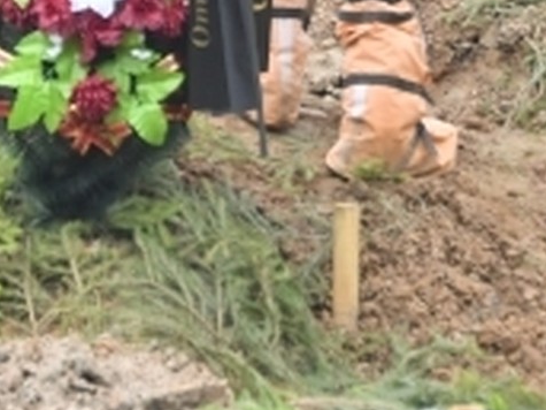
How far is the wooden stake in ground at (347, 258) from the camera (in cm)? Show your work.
Opposite edges: (347, 200), (344, 329)
True span ≈ 26.4 cm
Span in pixels = √((347 - 344)² + (329 - 200)²) = 129 px
Focal length ≈ 6970 px
Depth = focal length · true span / span in pixels = 6970 · 26.4 / 129 = 1426.4 cm
